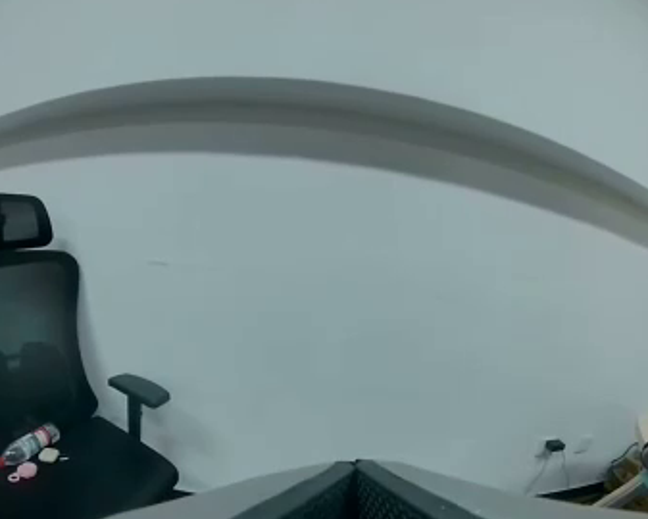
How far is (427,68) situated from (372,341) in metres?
0.797

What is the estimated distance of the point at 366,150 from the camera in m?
0.854

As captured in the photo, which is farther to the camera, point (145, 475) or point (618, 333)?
point (618, 333)

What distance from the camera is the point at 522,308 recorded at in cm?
86.1

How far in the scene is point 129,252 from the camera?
88.0cm

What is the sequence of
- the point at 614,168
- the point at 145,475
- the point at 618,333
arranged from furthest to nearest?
1. the point at 618,333
2. the point at 614,168
3. the point at 145,475

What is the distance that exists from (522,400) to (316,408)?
79.4 centimetres

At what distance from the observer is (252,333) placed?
0.883 meters

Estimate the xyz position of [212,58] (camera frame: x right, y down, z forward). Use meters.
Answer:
(-0.296, -0.533, 0.701)

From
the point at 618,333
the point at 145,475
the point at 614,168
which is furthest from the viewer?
the point at 618,333

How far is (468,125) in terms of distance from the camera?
2.513 feet

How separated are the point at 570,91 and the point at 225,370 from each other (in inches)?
55.42

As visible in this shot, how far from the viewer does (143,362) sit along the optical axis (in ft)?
2.939

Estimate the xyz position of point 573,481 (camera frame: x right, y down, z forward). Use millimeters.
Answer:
(1278, 1098, 893)

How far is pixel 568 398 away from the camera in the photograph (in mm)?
873

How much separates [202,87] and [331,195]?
0.474 meters

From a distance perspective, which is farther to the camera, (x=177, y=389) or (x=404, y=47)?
(x=177, y=389)

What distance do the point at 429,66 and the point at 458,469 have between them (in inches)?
54.86

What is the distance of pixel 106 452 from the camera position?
656mm

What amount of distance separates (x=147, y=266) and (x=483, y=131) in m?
1.105

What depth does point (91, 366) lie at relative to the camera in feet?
2.953

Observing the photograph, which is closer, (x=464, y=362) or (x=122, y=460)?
(x=122, y=460)

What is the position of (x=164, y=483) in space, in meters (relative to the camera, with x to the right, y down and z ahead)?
(-0.459, 0.585, 0.607)
